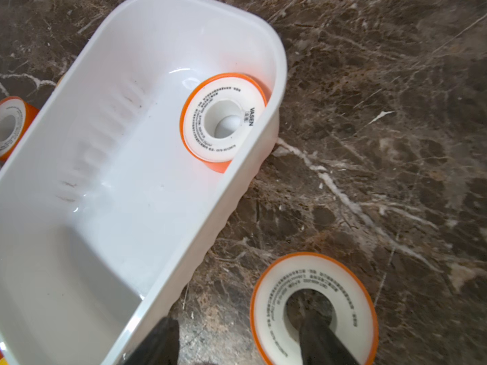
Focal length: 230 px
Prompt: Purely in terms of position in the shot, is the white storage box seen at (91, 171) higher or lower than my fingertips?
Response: In the shot, the white storage box seen at (91, 171) appears higher than the fingertips.

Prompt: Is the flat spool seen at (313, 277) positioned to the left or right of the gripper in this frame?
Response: I'd say right.

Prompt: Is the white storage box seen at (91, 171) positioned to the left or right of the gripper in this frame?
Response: I'd say left.

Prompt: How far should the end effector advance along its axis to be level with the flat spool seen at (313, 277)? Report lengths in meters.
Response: Something like 0.043 meters.

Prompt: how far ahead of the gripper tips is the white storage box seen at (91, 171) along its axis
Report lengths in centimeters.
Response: 14.3 centimeters more.

